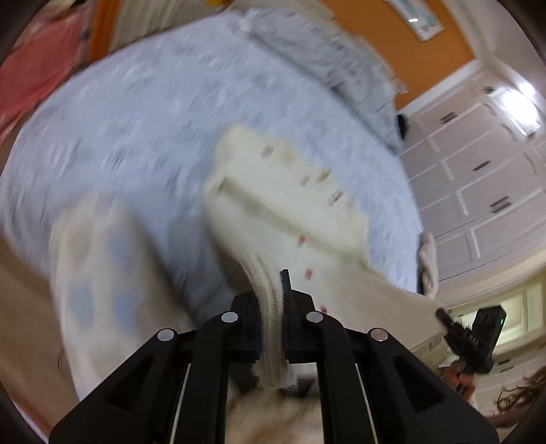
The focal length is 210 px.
**Question:** how far away is point x=414, y=150 from the camera in this shot
In inches, please.
**Answer:** 78.5 inches

**Question:** how far apart point x=209, y=170 and point x=414, y=150
In inches, please.
**Answer:** 99.8 inches

**Question:** Point x=171, y=275 and point x=411, y=302: distance? In inches, please.
**Answer:** 14.9 inches

**Question:** In this picture, how far from the camera is point x=171, y=275? In inches, please.
**Answer:** 11.5 inches

**Question:** Is point x=209, y=170 nearer the camera than point x=411, y=302 is?
**Answer:** nope

**Question:** Does point x=196, y=238 sit beyond the 8 inches mark from the camera?
**Answer:** yep

**Question:** Checking: how far is point x=152, y=124 from my camera right now? In inches, please.
**Answer:** 14.2 inches

**Question:** Point x=244, y=75 — depth? In inches, please.
**Answer:** 25.3 inches

